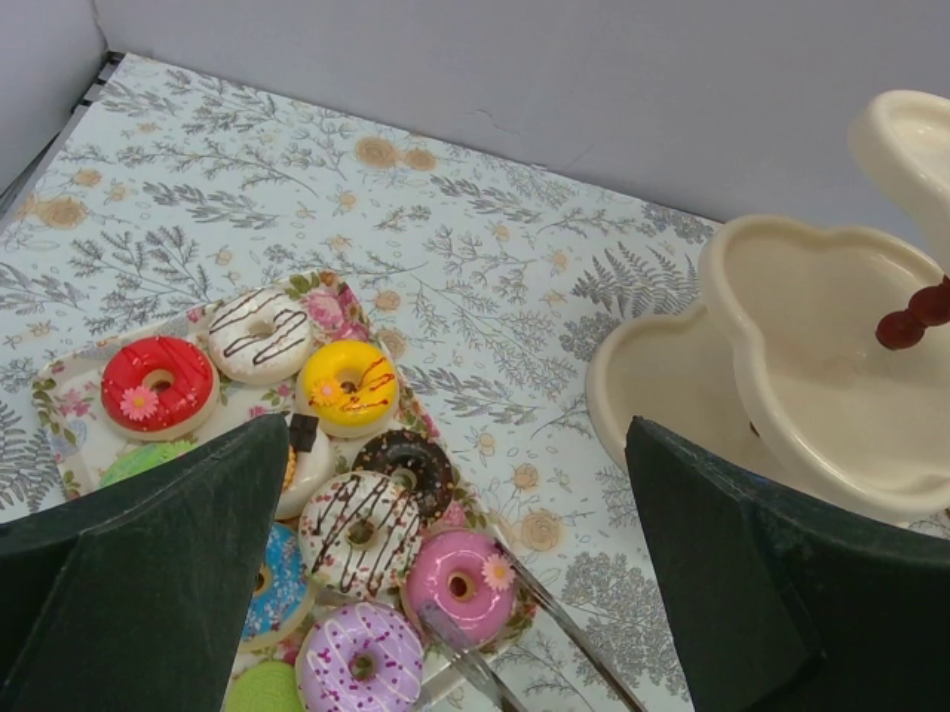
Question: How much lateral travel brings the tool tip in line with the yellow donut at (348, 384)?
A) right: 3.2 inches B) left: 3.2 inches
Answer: B

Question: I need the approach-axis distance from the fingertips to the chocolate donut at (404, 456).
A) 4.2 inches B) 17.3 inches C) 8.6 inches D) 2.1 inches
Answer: A

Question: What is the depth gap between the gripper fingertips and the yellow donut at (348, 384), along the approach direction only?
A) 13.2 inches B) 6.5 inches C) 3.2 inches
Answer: B

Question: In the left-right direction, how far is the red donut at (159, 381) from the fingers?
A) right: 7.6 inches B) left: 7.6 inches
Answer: B

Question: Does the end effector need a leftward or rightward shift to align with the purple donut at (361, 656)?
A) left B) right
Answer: A

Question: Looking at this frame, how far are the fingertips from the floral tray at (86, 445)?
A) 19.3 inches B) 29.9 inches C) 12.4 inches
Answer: C

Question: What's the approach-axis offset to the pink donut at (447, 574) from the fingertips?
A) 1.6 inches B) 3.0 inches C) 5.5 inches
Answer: A

